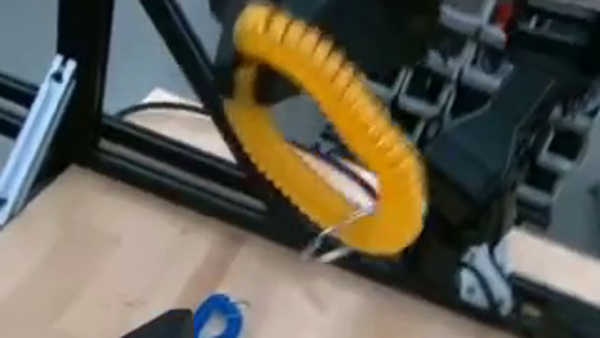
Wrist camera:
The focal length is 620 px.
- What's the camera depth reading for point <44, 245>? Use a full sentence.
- The z-distance from the camera to point <44, 245> is 50.1 cm.
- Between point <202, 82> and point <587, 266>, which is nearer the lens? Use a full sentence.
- Between point <587, 266> and point <202, 82>, the lens is nearest to point <202, 82>.
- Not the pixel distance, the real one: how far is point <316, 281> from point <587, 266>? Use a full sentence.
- Point <587, 266> lies at a distance from point <316, 281> of about 34.1 cm.
